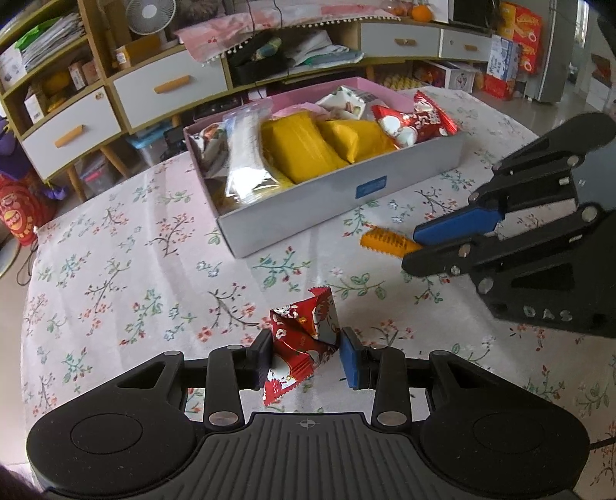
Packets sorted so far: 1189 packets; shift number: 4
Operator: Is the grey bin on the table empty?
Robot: No, the grey bin has several packets in it.
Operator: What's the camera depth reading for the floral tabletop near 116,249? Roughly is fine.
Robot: 25 centimeters
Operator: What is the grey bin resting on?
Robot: The grey bin is resting on the table with the floral pattern.
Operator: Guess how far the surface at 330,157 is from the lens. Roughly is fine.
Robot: 22 centimeters
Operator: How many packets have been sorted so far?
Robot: 1189 packets
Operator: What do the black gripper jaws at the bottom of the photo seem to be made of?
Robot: They seem to be made of black plastic.
